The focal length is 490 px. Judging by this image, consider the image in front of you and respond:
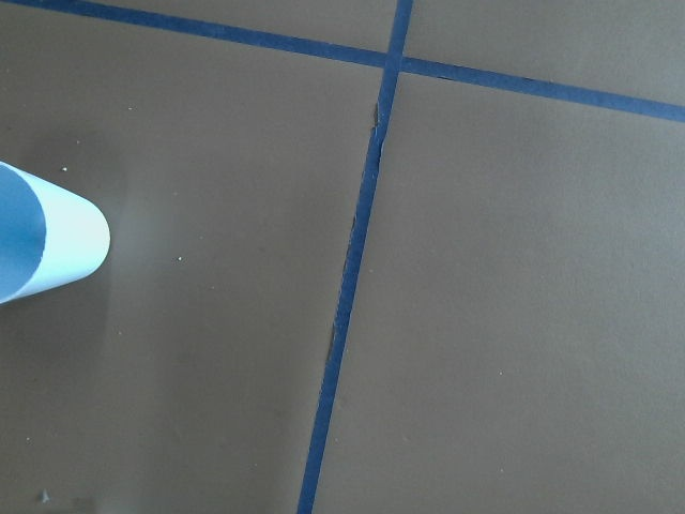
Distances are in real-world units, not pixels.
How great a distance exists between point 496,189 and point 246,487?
0.851ft

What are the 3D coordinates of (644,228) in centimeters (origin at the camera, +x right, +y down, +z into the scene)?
(19.7, -1.7, 32.3)

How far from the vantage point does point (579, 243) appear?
1.064ft

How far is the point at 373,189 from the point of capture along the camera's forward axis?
0.329m

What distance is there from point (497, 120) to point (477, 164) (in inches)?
1.24

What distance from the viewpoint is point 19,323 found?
337 millimetres

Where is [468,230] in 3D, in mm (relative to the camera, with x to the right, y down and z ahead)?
(82, -16, 327)

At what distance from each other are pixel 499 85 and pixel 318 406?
24.4cm

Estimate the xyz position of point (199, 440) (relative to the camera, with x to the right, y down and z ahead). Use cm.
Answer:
(-9.7, 12.5, 33.3)

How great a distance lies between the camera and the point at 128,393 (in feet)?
1.098

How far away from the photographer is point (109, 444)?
33.5cm

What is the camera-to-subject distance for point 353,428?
0.330 meters

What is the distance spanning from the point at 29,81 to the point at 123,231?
4.81 inches

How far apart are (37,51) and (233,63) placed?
136mm

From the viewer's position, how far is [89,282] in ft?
1.101

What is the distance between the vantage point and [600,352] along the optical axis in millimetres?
324

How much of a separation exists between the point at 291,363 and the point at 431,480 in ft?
0.396

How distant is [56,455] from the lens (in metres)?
0.336
